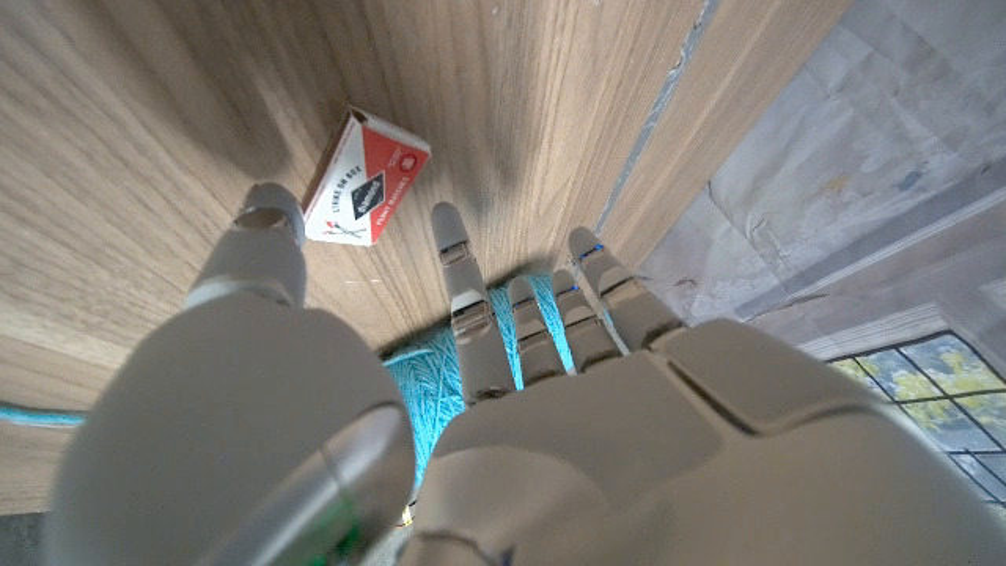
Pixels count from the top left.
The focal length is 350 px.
For the box, the width is 4 centimeters.
The distance between the camera and the box comes out to 14 centimeters.
The real-world length of the box comes to approximately 6 centimeters.
